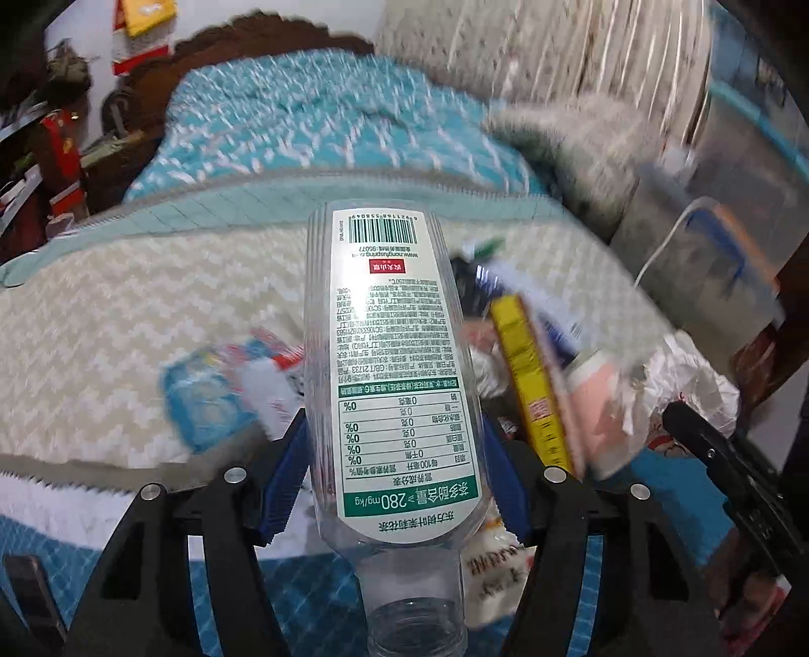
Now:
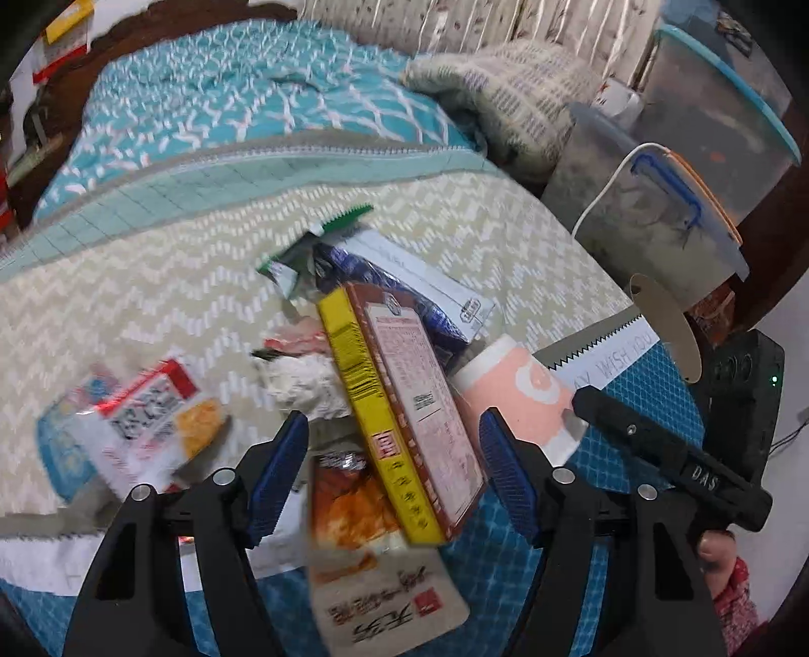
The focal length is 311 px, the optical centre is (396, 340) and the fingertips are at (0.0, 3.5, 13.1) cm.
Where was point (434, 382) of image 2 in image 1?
[558, 377]
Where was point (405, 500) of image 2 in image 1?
[548, 452]
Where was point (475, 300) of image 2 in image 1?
[579, 326]
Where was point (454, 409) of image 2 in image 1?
[568, 400]
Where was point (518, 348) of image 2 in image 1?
[608, 364]
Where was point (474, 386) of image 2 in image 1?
[580, 385]
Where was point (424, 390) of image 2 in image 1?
[556, 379]
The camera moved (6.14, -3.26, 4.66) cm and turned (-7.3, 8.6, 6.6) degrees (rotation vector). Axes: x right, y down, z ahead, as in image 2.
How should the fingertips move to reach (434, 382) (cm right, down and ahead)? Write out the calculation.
In image 1: (558, 377)
Lens distortion: too large to triangulate
Depth ≈ 14.5 cm
Right of the camera = (x - centre x) * depth / focal length = (434 - 396) * 14.5 / 311 = 1.8 cm
Down from the camera = (y - centre y) * depth / focal length = (382 - 340) * 14.5 / 311 = 2.0 cm
Offset = (right, down, depth) - fingertips = (1.8, 2.0, 14.5) - (0.0, 3.5, 13.1) = (1.8, -1.5, 1.4) cm
If I closed now, would that point be between the fingertips? no
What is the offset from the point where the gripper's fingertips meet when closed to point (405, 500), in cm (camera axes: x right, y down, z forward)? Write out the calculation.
In image 1: (548, 452)
Lens distortion: large, but it has little effect on this depth
With the camera's turn undone = (548, 452) rotated by (7.3, -8.6, -6.6) degrees = (498, 390)
Disparity in y = 390 - 500 = -110 px
Pixels from centre = 390 - 340 = 50 px
Depth = (focal length * move down - pixels from centre * move ahead) / disparity = (311 * (-3.26) - 50 * 4.66) / (-110) = (-1013.86 - 233) / (-110) = -1246.86 / (-110) = 11.3 cm
Right of the camera ≈ 0.4 cm
Down from the camera ≈ 6.4 cm
Offset = (right, down, depth) - fingertips = (0.4, 6.4, 11.3) - (0.0, 3.5, 13.1) = (0.4, 2.9, -1.8) cm
If I closed now, would that point be between the fingertips? no
